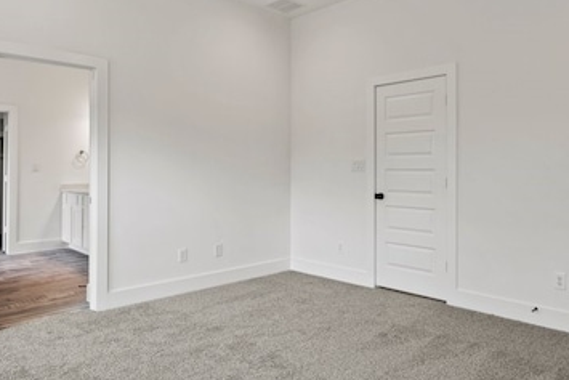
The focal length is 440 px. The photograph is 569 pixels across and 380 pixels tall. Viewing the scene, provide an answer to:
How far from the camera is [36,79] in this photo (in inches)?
265

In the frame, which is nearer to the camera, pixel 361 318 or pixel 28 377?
pixel 28 377

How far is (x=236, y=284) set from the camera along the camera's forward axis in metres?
4.73

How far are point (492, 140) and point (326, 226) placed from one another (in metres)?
2.08

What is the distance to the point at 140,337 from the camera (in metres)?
3.28

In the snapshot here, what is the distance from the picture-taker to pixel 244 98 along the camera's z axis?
4.96 meters

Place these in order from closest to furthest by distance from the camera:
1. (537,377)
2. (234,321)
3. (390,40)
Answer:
1. (537,377)
2. (234,321)
3. (390,40)

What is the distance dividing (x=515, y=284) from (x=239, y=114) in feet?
10.5

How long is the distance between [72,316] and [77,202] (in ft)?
9.90

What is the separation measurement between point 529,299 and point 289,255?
2717 mm

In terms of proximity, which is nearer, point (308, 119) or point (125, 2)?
point (125, 2)

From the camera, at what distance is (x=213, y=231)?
4.70m

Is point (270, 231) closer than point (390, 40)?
No

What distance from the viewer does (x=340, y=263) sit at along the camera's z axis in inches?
193

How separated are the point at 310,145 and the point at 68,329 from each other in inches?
122

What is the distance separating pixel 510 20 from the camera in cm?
355

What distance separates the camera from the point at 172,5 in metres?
4.31

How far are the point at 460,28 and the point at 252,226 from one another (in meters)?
2.95

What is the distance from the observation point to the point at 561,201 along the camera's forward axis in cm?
333

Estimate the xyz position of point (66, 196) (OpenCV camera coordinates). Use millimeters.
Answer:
(-3271, 86, 6757)

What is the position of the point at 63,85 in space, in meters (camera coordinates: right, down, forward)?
(-3.47, -1.65, 7.02)

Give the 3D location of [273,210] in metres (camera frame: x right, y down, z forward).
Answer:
(-0.12, 0.24, 5.25)

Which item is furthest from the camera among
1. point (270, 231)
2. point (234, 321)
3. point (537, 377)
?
point (270, 231)
